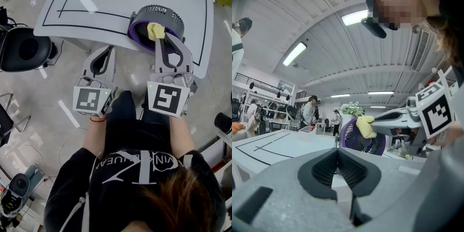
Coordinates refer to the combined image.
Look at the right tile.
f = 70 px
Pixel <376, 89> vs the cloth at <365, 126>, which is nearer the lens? the cloth at <365, 126>
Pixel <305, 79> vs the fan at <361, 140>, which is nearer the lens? the fan at <361, 140>
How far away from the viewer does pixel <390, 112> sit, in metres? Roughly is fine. 0.19 metres
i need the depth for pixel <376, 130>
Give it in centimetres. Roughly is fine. 18 centimetres
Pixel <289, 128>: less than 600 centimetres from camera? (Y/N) Y
